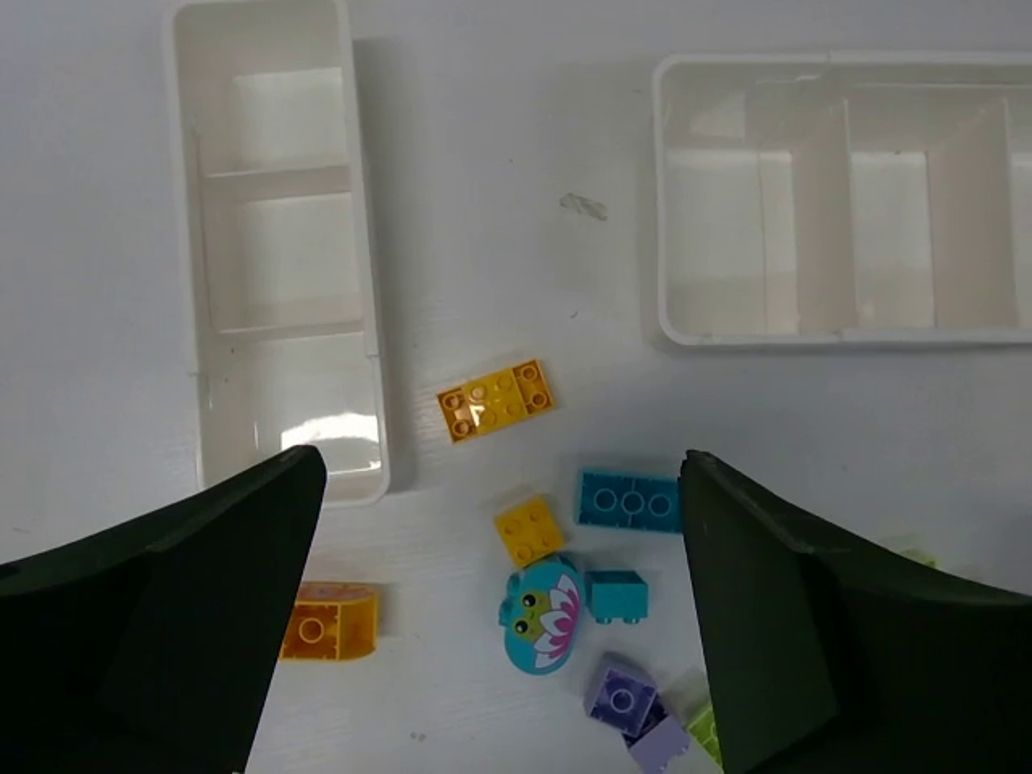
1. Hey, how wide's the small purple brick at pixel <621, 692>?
3.6 cm
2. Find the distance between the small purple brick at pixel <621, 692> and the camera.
36.2 cm
